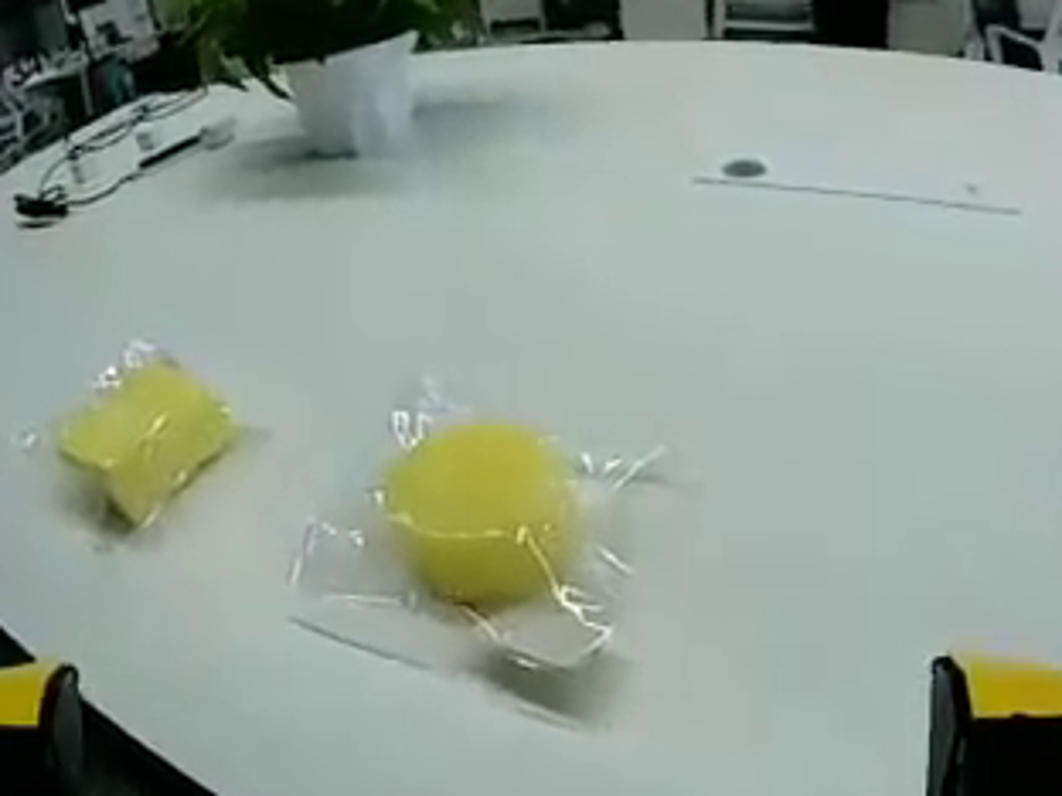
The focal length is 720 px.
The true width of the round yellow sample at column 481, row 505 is 73 mm.
